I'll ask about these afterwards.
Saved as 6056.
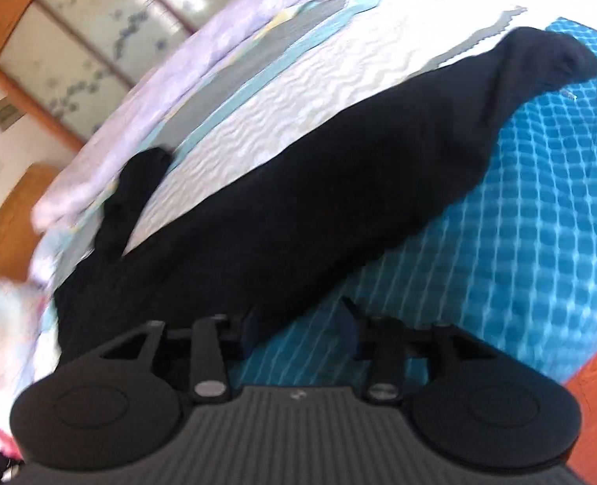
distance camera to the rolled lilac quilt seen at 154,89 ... 86 cm.
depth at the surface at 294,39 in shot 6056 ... 46 cm.
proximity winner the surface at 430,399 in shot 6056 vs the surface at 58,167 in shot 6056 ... The surface at 430,399 in shot 6056.
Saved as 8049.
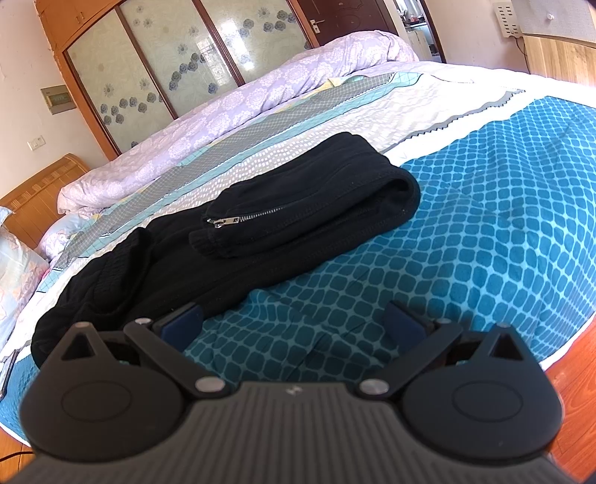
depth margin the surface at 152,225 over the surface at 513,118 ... 15 cm.
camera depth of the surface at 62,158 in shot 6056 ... 167 cm.
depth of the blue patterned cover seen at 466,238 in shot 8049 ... 14 cm.
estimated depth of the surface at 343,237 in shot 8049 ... 19 cm.
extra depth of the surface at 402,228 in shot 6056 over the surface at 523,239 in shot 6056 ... 5 cm.
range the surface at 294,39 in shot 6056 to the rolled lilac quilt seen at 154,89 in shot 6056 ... 68 cm.
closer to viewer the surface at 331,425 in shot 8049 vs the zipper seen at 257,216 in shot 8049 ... The surface at 331,425 in shot 8049.
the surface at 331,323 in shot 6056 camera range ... 14 cm.
